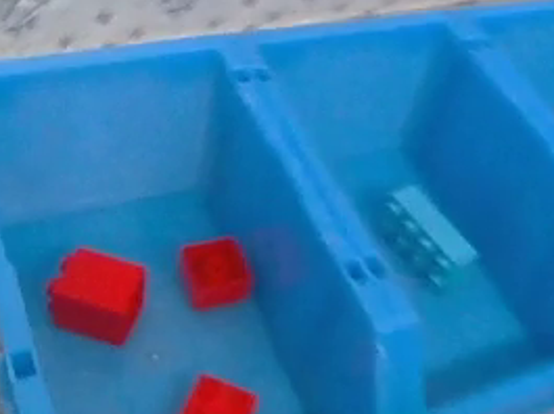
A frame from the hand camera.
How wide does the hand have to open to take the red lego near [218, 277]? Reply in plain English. My estimate is 3.6 cm.
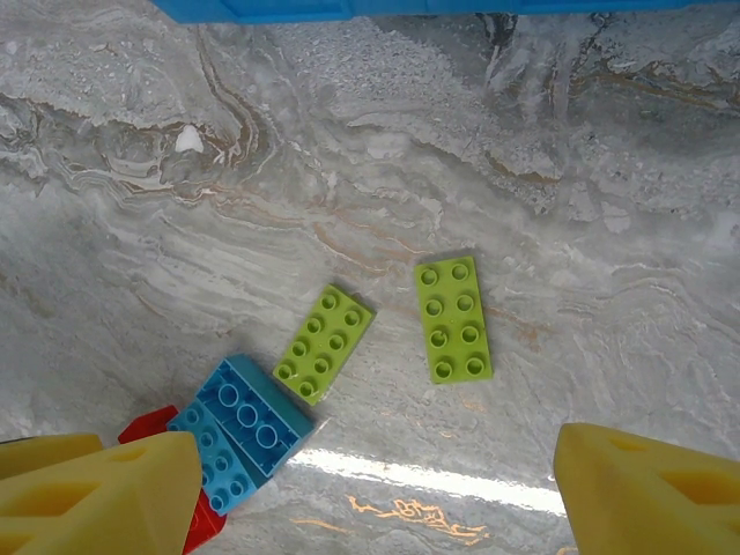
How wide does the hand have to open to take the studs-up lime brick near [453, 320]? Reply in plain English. My estimate is 3.1 cm.
